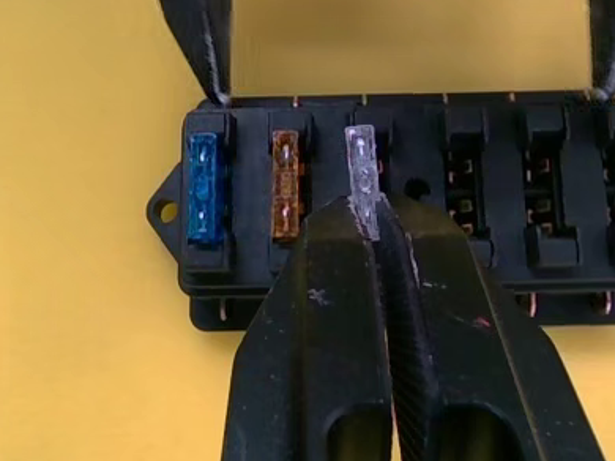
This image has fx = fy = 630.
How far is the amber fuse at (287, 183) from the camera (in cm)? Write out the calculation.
Physical size ≈ 2.1 cm
Opposite edges: (287, 130), (287, 242)
Apparent size = 242 - 130 = 112 px
Depth = focal length * physical size / apparent size = 630 * 2.1 / 112 = 11.8 cm
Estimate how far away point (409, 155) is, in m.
0.12
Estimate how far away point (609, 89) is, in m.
0.11
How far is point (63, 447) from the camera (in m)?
0.13
